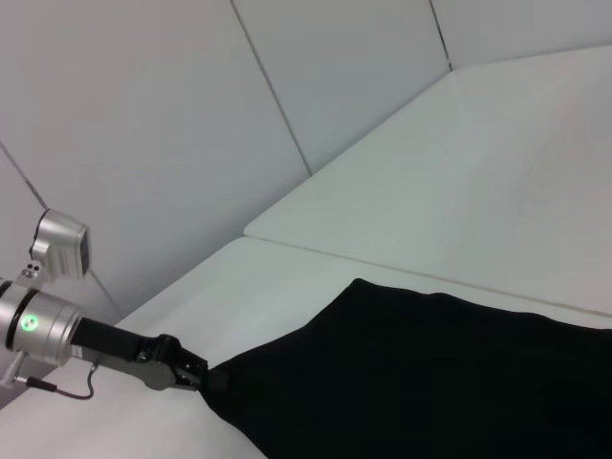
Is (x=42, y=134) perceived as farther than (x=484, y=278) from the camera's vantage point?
Yes

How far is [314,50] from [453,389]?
719 millimetres

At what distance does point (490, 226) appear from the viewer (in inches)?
25.04

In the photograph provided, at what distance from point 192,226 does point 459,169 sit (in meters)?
0.44

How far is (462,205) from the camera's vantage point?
70.3 centimetres

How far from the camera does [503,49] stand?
1.08m

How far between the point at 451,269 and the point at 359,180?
0.35m

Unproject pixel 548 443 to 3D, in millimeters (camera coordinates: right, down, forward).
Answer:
(153, 137, 379)

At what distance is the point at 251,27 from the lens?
942 mm

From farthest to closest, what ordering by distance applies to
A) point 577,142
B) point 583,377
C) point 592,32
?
1. point 592,32
2. point 577,142
3. point 583,377

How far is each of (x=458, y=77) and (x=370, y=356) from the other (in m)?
0.78

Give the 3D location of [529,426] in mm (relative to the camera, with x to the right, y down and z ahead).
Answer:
(147, 133, 396)

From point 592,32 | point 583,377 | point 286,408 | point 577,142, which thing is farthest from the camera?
point 592,32

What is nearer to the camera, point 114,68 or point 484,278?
point 484,278

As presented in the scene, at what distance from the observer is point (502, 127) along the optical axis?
852 millimetres

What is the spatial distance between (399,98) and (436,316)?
690 millimetres

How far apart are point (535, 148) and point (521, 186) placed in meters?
0.10

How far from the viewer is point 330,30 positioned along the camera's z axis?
1023mm

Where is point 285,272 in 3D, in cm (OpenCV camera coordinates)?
(-3.4, 5.4, 76.0)

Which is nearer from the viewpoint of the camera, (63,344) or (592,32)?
(63,344)

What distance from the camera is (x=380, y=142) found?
1.02 meters

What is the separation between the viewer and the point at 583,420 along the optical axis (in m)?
0.38

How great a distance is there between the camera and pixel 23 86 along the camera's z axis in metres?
0.79
